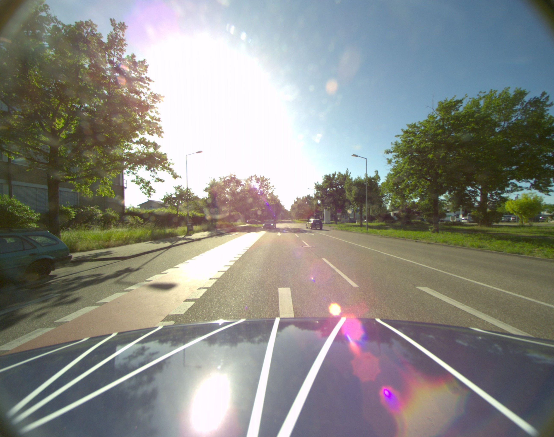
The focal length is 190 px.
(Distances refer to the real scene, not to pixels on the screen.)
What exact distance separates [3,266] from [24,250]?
78cm

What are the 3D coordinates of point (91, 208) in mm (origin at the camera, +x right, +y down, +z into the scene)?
(-20088, -1335, 20961)

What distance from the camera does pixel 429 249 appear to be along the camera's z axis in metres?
10.6

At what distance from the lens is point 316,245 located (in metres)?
11.8

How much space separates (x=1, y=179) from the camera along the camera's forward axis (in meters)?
14.2

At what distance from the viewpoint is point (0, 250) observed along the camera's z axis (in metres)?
5.47

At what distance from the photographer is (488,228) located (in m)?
19.0

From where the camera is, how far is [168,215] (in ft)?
81.5

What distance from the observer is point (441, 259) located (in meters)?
8.04

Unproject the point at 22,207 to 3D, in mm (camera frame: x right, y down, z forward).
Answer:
(-14375, -764, 10929)

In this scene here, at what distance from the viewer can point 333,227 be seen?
34.9 meters

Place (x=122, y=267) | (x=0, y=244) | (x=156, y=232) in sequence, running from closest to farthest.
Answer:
1. (x=0, y=244)
2. (x=122, y=267)
3. (x=156, y=232)

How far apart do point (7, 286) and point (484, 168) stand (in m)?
22.2

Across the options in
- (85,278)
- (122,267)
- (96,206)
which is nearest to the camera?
(85,278)

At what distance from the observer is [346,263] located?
717 cm

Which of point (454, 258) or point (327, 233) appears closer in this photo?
point (454, 258)

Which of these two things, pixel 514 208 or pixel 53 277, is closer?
pixel 53 277

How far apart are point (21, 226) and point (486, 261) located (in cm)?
2229

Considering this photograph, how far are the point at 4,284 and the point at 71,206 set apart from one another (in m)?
19.8

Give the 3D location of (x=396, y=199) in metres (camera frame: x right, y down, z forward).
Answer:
(10.13, -1.79, 16.68)

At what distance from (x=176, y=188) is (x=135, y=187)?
24.4 feet

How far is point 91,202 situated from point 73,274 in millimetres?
19922
